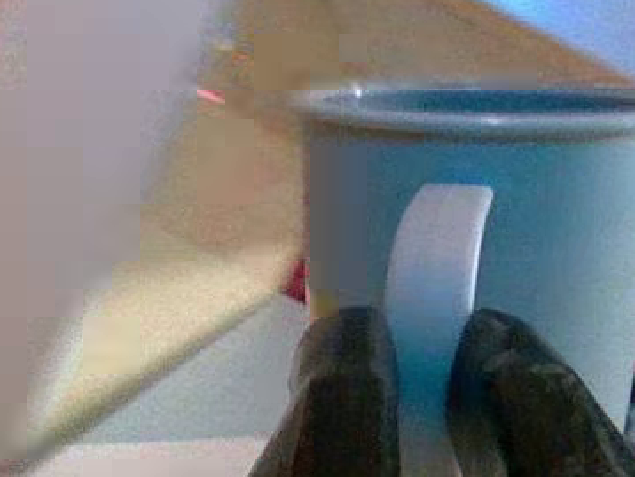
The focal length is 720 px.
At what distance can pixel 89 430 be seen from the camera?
0.38 m

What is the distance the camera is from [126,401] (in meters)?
0.43

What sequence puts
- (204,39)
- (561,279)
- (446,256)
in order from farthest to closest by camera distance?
(204,39)
(561,279)
(446,256)

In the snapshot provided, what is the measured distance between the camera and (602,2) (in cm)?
29.8

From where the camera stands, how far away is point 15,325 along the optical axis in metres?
0.35

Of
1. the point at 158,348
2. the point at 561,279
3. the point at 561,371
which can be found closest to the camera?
the point at 561,371

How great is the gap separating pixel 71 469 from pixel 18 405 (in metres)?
0.04

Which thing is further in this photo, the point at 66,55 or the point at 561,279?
the point at 66,55

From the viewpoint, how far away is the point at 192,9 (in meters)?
0.32

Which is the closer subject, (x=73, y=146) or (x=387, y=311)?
(x=387, y=311)

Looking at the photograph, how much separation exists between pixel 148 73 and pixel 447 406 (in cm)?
26.5

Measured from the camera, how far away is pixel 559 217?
0.11 m

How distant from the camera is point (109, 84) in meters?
0.33

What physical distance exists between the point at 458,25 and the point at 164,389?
29.4 centimetres

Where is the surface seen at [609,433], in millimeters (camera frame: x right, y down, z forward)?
(28, 19, 67)

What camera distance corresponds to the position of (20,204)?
34.5cm

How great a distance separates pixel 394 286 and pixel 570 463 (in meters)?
0.04

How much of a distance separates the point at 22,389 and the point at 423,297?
1.003ft

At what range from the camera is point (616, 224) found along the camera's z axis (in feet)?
0.40

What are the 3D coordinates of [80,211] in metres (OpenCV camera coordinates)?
(-0.107, -0.012, 0.336)

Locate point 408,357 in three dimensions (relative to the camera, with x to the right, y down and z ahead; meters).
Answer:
(0.012, 0.016, 0.096)

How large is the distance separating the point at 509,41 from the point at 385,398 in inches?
11.67

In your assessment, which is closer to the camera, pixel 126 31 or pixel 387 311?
pixel 387 311
